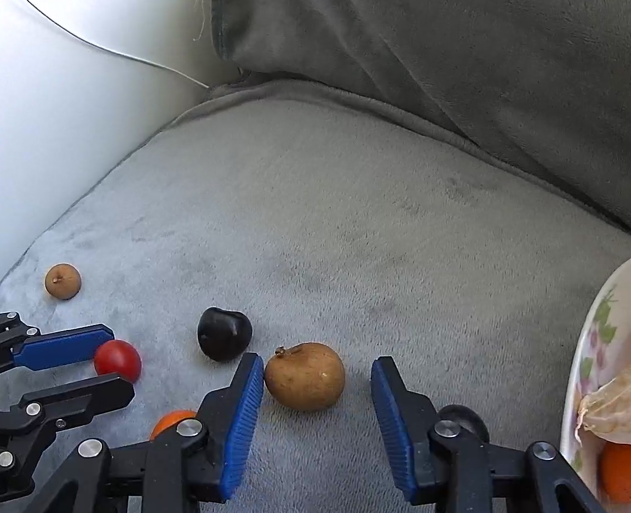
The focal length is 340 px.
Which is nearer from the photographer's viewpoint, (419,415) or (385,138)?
(419,415)

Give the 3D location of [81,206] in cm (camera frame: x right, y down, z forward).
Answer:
(-22.9, -5.3, 27.2)

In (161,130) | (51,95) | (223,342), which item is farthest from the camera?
(161,130)

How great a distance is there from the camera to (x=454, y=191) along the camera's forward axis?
0.187 m

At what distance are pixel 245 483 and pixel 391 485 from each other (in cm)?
5.6

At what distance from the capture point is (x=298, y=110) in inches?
11.10

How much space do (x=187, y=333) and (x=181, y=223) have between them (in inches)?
3.42

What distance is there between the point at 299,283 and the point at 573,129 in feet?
0.598

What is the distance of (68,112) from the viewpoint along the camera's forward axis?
0.244m

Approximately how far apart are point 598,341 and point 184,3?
43.5 cm

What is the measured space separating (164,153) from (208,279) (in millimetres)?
180

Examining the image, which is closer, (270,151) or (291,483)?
(291,483)

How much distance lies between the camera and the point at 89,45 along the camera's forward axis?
0.739ft

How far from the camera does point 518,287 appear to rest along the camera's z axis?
14.0cm

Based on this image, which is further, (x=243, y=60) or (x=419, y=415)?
(x=243, y=60)

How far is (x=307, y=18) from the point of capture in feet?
0.757

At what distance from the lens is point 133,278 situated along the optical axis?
19.2 cm

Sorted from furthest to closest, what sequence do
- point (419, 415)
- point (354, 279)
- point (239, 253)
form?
1. point (239, 253)
2. point (354, 279)
3. point (419, 415)

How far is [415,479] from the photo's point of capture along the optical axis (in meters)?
0.062

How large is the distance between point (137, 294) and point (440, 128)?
0.773 ft

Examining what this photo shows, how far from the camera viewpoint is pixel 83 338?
144mm

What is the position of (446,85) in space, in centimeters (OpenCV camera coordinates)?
(8.7, -11.5, 19.3)

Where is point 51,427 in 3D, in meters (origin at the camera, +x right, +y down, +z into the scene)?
(-0.107, 0.067, 0.092)
